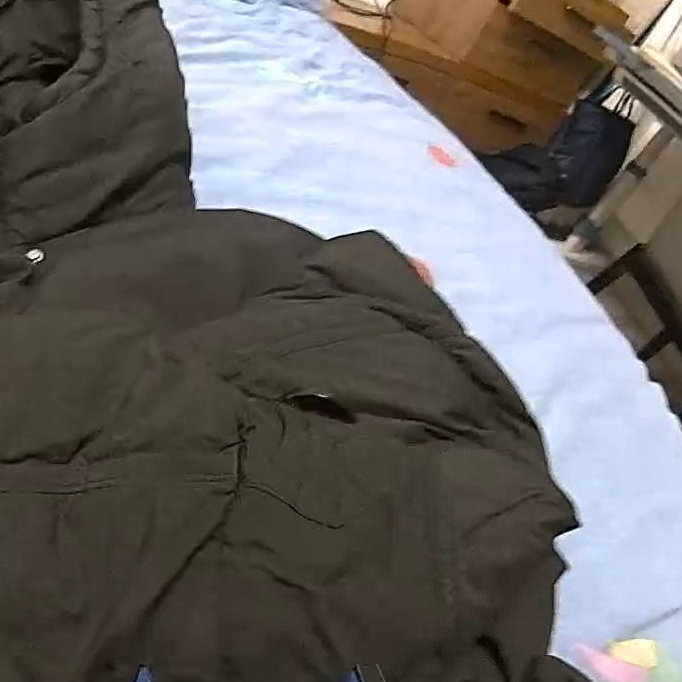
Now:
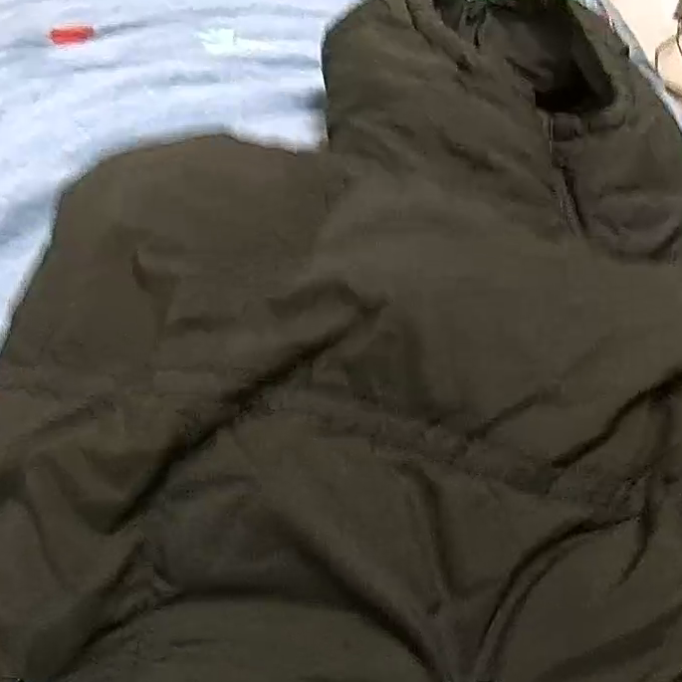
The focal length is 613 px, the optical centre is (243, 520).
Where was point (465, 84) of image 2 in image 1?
out of view
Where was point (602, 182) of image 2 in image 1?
[23, 170]
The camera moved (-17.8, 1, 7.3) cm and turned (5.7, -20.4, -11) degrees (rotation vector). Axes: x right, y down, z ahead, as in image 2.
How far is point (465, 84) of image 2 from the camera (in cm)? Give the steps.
Same point in image 1: out of view, so can't triangulate
Depth by eye ≈ 25.8 cm
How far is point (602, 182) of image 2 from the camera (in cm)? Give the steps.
Same point in image 1: (23, 170)
Lens distortion: too large to triangulate
Depth by eye ≈ 26.3 cm
